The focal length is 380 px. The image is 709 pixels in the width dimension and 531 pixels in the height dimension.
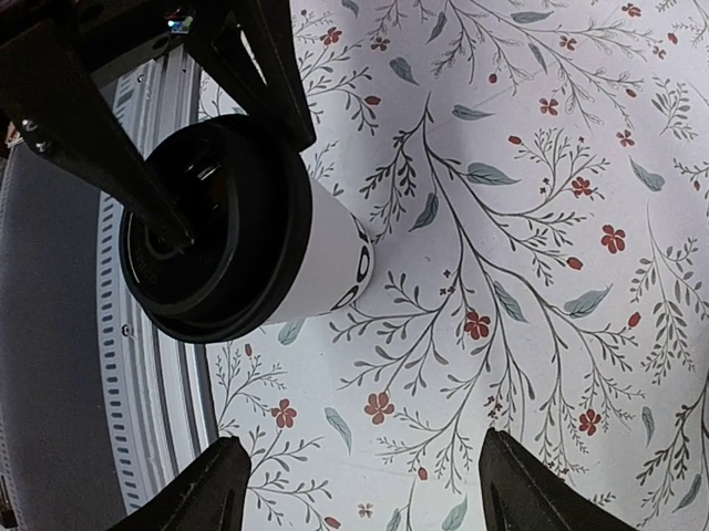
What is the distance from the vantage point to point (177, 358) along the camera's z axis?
0.260m

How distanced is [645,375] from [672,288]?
5.3cm

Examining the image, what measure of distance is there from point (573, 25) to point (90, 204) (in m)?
0.477

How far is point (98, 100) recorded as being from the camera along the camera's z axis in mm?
74

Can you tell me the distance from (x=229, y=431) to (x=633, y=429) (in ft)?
0.846

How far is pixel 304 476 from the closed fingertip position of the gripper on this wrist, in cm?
15.2

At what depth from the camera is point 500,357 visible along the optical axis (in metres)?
0.193

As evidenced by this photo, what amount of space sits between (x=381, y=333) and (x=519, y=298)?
81 millimetres

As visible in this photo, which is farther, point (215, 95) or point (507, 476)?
point (215, 95)

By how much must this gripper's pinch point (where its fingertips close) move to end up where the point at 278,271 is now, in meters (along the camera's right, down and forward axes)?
(-0.025, -0.050, 0.021)

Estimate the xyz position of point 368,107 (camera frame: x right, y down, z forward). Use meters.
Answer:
(0.008, -0.107, 0.246)

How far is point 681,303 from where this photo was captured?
162mm

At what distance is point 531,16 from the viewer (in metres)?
0.220

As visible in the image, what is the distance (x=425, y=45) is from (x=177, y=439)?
0.352m

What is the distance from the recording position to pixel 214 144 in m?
0.115

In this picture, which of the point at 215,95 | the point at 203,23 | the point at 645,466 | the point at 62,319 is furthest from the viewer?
the point at 62,319

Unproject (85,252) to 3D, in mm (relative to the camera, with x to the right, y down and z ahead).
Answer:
(-279, -11, 322)

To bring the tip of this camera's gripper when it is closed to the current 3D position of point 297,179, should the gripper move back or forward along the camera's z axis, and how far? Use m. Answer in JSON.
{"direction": "forward", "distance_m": 0.028}

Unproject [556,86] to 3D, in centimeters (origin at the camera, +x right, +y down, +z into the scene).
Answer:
(13.3, -11.7, 20.7)

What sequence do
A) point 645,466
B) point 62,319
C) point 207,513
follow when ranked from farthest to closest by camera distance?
1. point 62,319
2. point 645,466
3. point 207,513

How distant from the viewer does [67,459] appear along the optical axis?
0.294 metres

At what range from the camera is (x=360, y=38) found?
0.261 meters

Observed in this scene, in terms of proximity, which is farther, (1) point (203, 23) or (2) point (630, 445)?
(2) point (630, 445)

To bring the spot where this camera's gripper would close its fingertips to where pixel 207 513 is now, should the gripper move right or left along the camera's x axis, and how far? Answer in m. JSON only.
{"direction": "left", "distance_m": 0.035}

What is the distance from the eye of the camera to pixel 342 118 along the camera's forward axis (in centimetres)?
25.1

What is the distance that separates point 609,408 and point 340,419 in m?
0.159

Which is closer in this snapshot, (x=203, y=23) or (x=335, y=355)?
(x=203, y=23)
